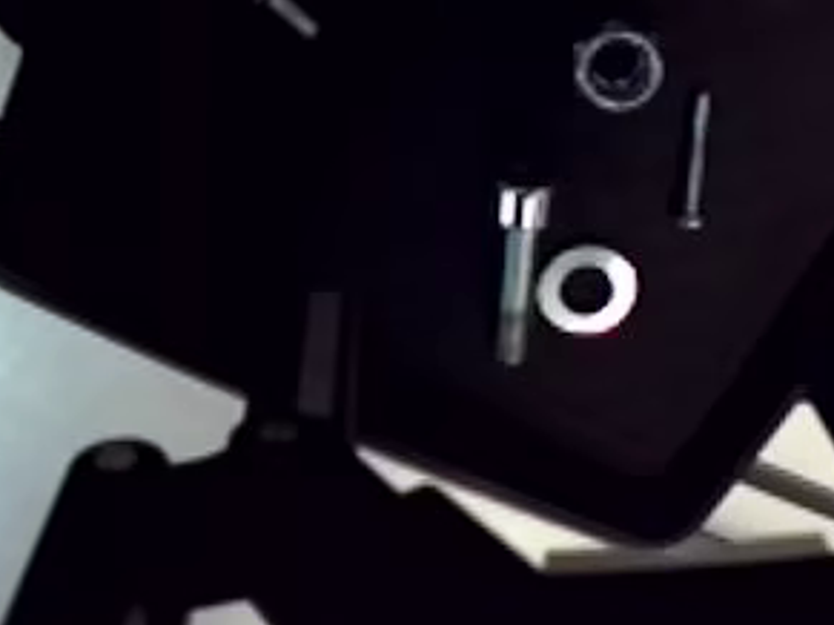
Operator: To bring the bright flat steel washer to the short silver screw, is the motion to the right or to the left in the image?
[1] right
[2] left
Robot: 2
Operator: Would a person carrying the short silver screw over to the silver socket-head steel bolt have to move it toward the right or the left side of the photo?
[1] right
[2] left
Robot: 1
Operator: Hey, how would you shift the shallow black plastic tray near (193,199) so it ends up where the short silver screw near (285,4) is? Use the camera's left/right, up/down and forward/back.
[1] 0.9 inches left, 1.6 inches up and 0.8 inches back
[2] 0.9 inches right, 1.6 inches down and 0.8 inches back
[3] 0.9 inches right, 1.6 inches up and 0.8 inches back
[4] 0.9 inches left, 1.6 inches down and 0.8 inches back
Robot: 3
Operator: Given the shallow black plastic tray near (193,199), is the steel hex nut left or right of it in the image?
[1] right
[2] left
Robot: 1
Operator: In the picture, is the thin silver pin further left or further right than the silver socket-head steel bolt?
[1] left
[2] right
Robot: 2
Operator: In terms of width, is the bright flat steel washer smaller than 1.5 inches?
[1] Yes
[2] No
Robot: 1
Operator: Down or up in the picture: which way must the thin silver pin go to end up at the steel hex nut?
[1] up
[2] down
Robot: 1
Operator: If the steel hex nut were slid to the silver socket-head steel bolt, which way would it move in the image, down or up?
[1] up
[2] down
Robot: 2
